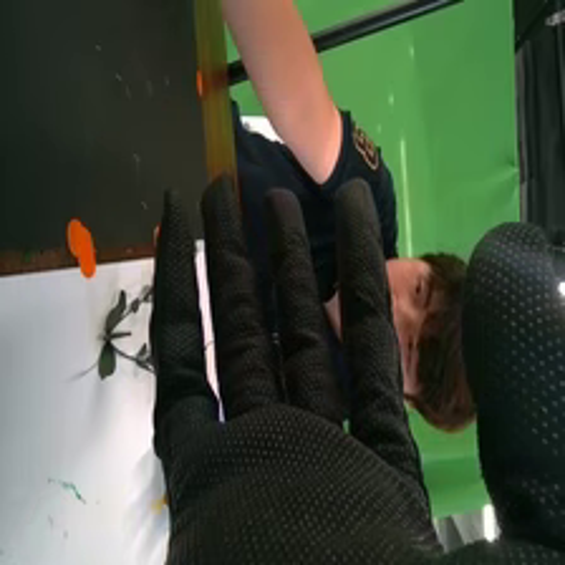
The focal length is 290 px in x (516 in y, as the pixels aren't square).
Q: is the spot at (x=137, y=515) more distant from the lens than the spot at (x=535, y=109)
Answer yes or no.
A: no
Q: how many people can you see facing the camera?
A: there's one person.
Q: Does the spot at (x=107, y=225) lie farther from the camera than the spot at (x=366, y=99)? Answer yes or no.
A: no
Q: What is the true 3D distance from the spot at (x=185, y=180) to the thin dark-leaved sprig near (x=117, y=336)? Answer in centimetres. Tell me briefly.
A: Around 14.0 centimeters, point to point.
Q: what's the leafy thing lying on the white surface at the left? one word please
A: sprig
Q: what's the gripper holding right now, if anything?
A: nothing
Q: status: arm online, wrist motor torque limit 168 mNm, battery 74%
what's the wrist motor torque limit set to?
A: 168 mNm
